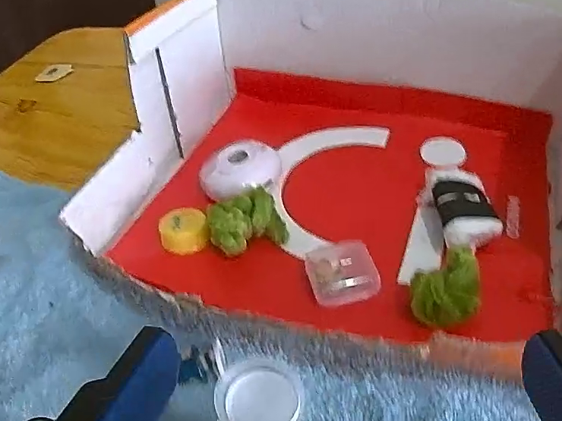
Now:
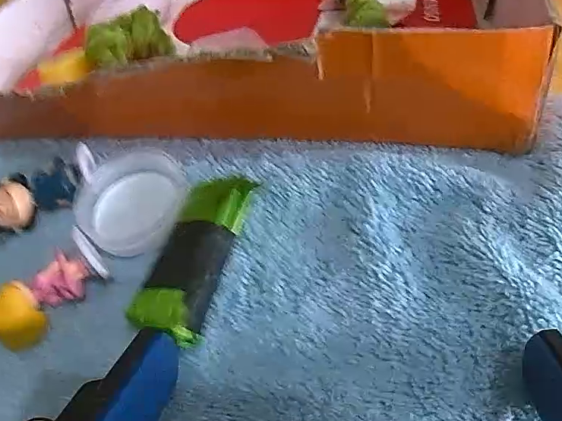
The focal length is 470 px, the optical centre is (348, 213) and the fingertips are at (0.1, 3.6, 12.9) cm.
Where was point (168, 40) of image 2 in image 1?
[281, 224]
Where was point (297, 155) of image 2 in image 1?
[392, 381]
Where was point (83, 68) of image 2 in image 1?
[202, 241]
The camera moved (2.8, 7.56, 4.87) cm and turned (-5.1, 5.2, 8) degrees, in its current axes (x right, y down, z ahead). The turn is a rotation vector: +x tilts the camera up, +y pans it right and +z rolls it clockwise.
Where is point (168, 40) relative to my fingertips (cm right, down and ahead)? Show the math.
Match in image 1: (281, 224)
Lens distortion: too large to triangulate
Depth: about 21.2 cm
Right of the camera: about -9.1 cm
Down from the camera: about -8.7 cm
From the fingertips = (right, down, depth) - fingertips = (-9.1, -8.7, 21.2) - (0.1, 3.6, 12.9) = (-9.2, -12.3, 8.3) cm
Between the fingers? no
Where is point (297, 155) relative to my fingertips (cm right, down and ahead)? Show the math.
Match in image 1: (392, 381)
Lens distortion: small
With the camera's turn undone = (392, 381) rotated by (5.1, -5.2, -8) degrees = (368, 330)
Disparity in y = 330 - 155 = 175 px
Pixels from centre = 330 - 213 = 117 px
Depth = (focal length * move down - pixels from centre * move ahead) / disparity = (470 * 7.56 - 117 * 4.87) / 175 = (3553.2 - 569.79) / 175 = 2983.41 / 175 = 17.0 cm
Right of the camera = (x - centre x) * depth / focal length = (297 - 348) * 17.0 / 470 = -1.8 cm
Down from the camera = (y - centre y) * depth / focal length = (155 - 213) * 17.0 / 470 = -2.1 cm
From the fingertips = (right, down, depth) - fingertips = (-1.8, -2.1, 17.0) - (0.1, 3.6, 12.9) = (-1.9, -5.7, 4.1) cm
Between the fingers? no
